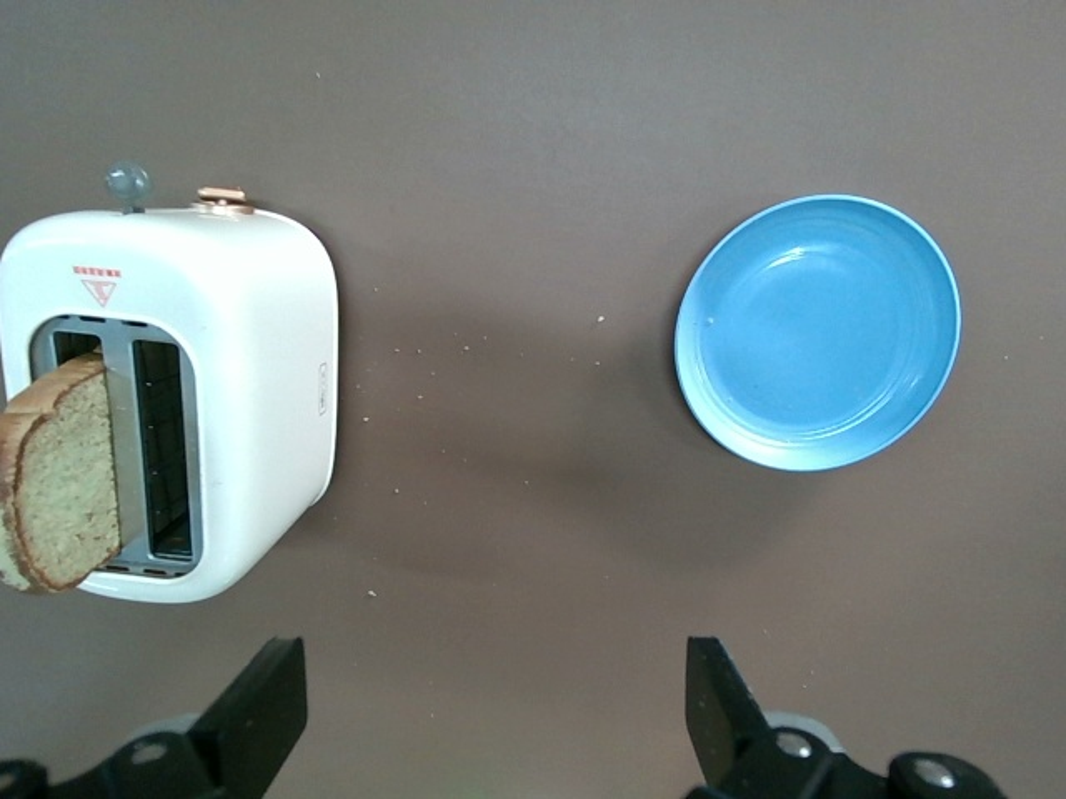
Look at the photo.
Question: Does a 30 cm opening suffice to grasp the blue plate across its width? Answer yes or no.
Answer: yes

Question: How far apart are the white toaster at pixel column 205, row 300 and the blue plate at pixel column 820, row 320 in real space, point to point?
Answer: 40.1 cm

Question: Between the blue plate and the bread slice, what's closest to the camera?
Answer: the bread slice

Question: Could you estimate how far the white toaster is from the camera?
Answer: 32.4 cm

